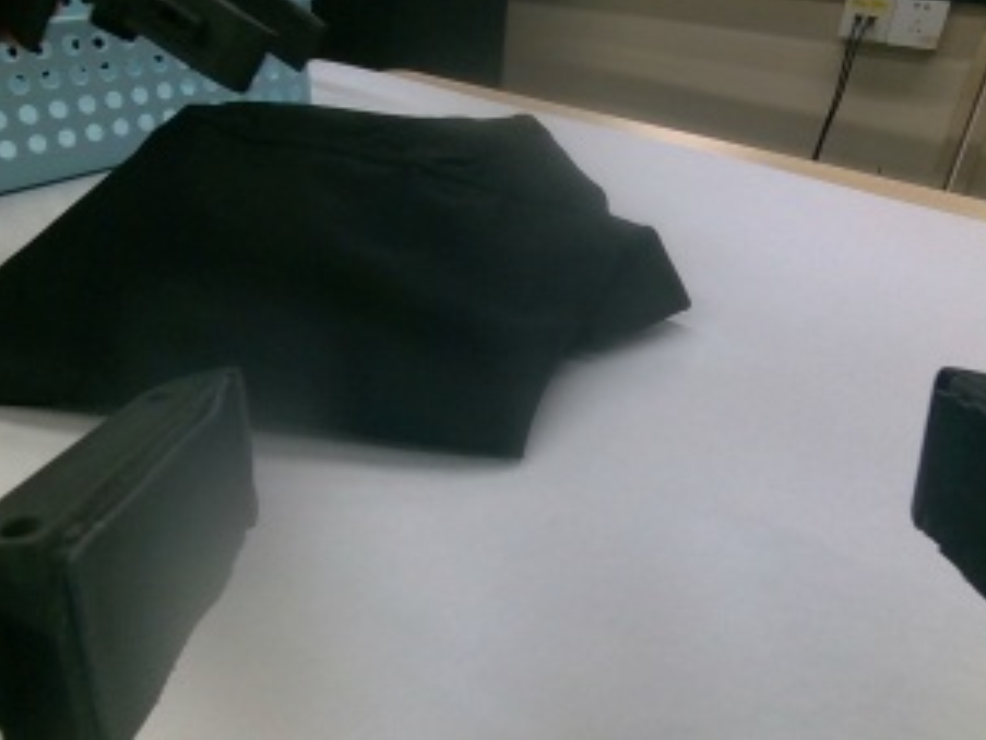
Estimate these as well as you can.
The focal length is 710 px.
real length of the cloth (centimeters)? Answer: About 23.9 centimetres
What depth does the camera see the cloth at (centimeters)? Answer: About 24.6 centimetres
